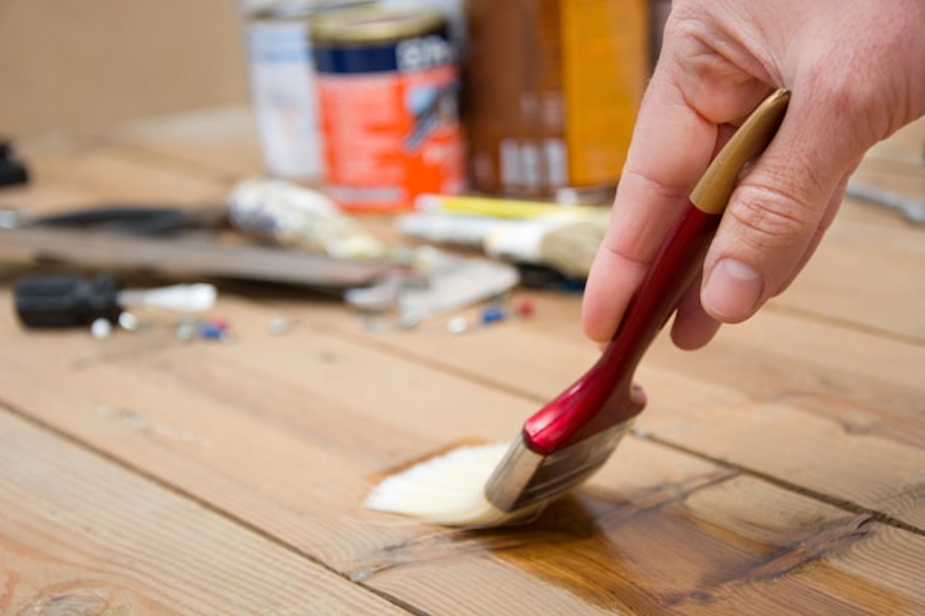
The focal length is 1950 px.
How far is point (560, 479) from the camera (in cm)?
66.3
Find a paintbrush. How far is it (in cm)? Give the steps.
Location: (597, 392)
Endpoints: (458, 525), (786, 93)
Span in the image = sqrt((786 - 458)^2 + (525 - 93)^2) = 542 px
Real span ≈ 18.0 cm
Distance = focal length * real span / span in the image = 1950 * 18.0 / 542 = 64.8 cm
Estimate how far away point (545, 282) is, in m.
0.94
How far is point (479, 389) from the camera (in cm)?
81.4
